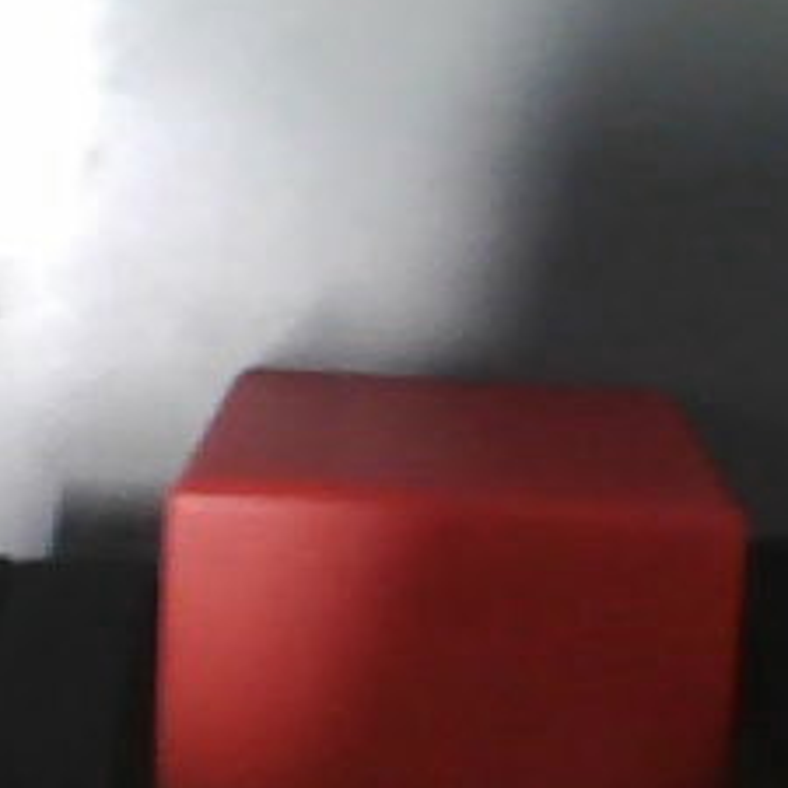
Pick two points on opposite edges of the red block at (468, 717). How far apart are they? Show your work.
True size ~ 3.4 cm
Opposite edges: (160, 702), (727, 730)
Apparent size = sqrt((727 - 160)**2 + (730 - 702)**2) = 568 px
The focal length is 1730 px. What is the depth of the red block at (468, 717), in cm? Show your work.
Depth = focal length * true size / apparent size = 1730 * 3.4 / 568 = 10.4 cm
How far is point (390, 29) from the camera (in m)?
0.140
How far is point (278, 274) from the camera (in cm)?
14.2
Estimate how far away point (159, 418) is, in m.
0.142
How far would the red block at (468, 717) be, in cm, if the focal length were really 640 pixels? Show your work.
Depth = focal length * true size / apparent size = 640 * 3.4 / 568 = 3.8 cm
